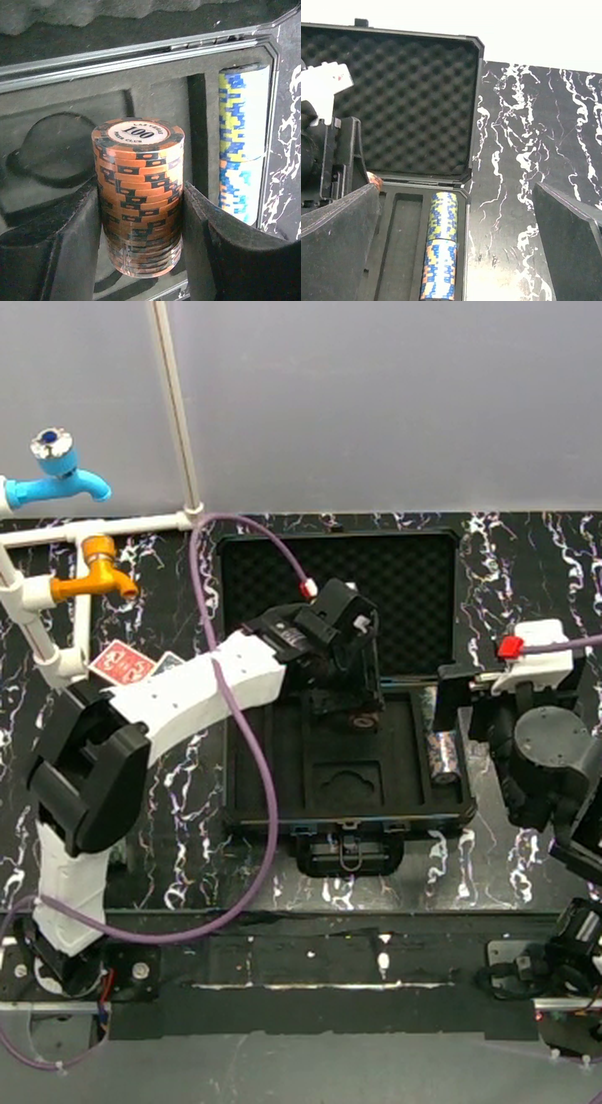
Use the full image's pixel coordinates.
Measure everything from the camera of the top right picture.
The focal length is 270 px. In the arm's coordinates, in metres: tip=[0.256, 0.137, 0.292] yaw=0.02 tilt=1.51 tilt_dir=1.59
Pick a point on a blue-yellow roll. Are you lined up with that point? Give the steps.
Blue-yellow roll: pixel (444, 216)
Where the gripper would land if it went straight down: (448, 275)
Offset right in the image ≈ -0.007 m
Offset up in the image ≈ 0.073 m
Image right, in the arm's axes = (cos(yaw), sin(yaw)) = (cos(0.02), sin(0.02)) = (1.000, 0.020)
Image up, in the arm's axes = (-sin(yaw), cos(yaw)) = (-0.020, 1.000)
Move = offset right * image right + offset up * image up = -0.007 * (1.000, 0.020) + 0.073 * (-0.020, 1.000) = (-0.008, 0.073) m
New position = tip + move = (0.256, 0.137) + (-0.008, 0.073) = (0.248, 0.210) m
Length of the move = sqrt((-0.008)^2 + 0.073^2) = 0.073 m
Lined up (within 0.02 m)? 0.073 >= 0.02, so no
